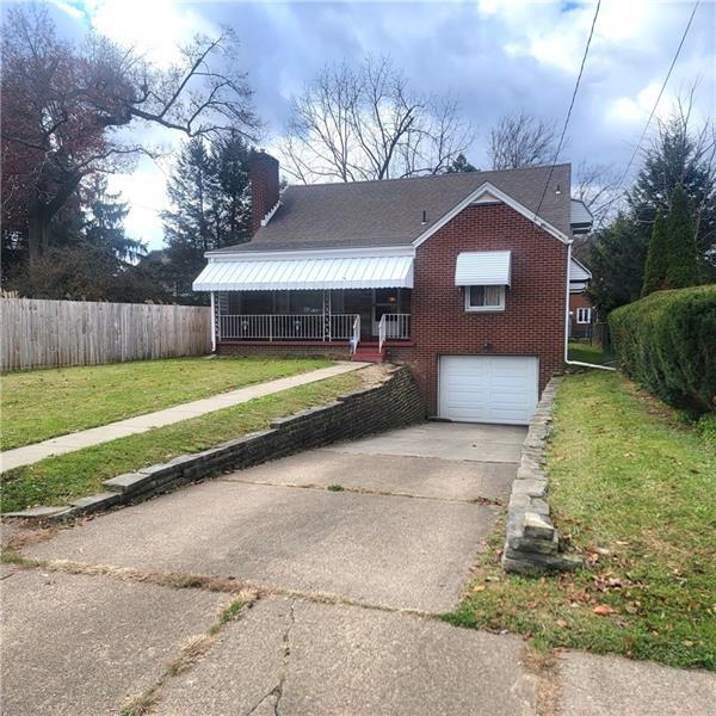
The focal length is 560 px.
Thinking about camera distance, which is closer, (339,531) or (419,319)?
(339,531)

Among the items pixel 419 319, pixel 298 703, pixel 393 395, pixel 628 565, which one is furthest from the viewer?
pixel 419 319

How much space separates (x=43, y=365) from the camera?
14.8 m

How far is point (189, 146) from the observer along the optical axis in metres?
36.0

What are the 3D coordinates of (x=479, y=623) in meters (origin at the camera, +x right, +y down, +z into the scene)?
(0.68, 1.48, 3.14)

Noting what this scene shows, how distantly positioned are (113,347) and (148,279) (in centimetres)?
1235

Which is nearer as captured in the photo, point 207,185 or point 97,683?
point 97,683

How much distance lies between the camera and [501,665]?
9.13 feet

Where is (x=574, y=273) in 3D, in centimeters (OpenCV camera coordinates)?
(684, -265, 1777)

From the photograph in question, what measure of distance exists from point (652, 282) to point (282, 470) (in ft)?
39.4

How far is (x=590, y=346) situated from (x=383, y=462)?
88.2 feet

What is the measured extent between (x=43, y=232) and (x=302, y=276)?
55.8ft

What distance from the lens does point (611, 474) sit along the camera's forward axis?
17.6 feet

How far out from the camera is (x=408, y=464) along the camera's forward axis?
8250 millimetres

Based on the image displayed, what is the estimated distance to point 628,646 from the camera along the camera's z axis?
9.41 ft

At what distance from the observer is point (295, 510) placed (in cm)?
539

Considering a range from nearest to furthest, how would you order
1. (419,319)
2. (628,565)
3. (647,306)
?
(628,565), (647,306), (419,319)

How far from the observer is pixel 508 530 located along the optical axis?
3.96 m

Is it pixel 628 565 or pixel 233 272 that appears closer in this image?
pixel 628 565

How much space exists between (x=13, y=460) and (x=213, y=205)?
3219 centimetres

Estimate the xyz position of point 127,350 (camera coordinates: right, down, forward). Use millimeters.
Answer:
(-7236, -243, 17641)

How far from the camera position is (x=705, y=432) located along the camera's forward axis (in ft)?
21.8

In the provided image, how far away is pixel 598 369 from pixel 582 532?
13059mm
